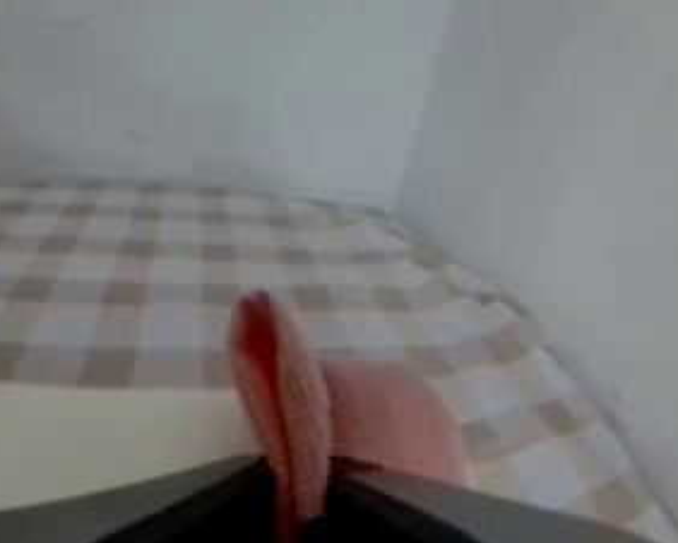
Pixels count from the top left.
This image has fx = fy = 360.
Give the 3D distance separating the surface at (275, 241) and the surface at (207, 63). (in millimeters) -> Around 265 millimeters
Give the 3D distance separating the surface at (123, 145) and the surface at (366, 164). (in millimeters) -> Around 365 millimeters
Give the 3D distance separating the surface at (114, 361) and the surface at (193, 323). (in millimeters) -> Around 64 millimeters
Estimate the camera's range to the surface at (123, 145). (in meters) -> Around 0.432 meters
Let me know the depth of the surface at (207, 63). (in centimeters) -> Around 41.6 centimeters
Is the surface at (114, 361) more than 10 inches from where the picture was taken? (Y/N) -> N
